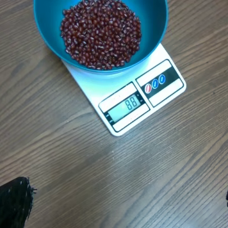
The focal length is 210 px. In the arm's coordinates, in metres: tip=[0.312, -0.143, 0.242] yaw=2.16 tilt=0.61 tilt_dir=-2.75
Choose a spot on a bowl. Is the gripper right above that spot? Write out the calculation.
Bowl: pixel (49, 32)
Spot straight below the gripper: (112, 157)
Gap right in the image ≈ -0.090 m
Gap up in the image ≈ 0.167 m
Image right, in the arm's axes = (cos(yaw), sin(yaw)) = (cos(2.16), sin(2.16)) = (-0.556, 0.831)
Image up, in the arm's axes = (-sin(yaw), cos(yaw)) = (-0.831, -0.556)
Move = gap right · image right + gap up · image up = -0.090 · (-0.556, 0.831) + 0.167 · (-0.831, -0.556) = (-0.089, -0.168) m
Target = tip + move = (0.312, -0.143) + (-0.089, -0.168) = (0.223, -0.311) m
Length of the move = √((-0.089)² + (-0.168)²) = 0.190 m
Lined up (within 0.02 m)? 0.190 ≥ 0.02, so no
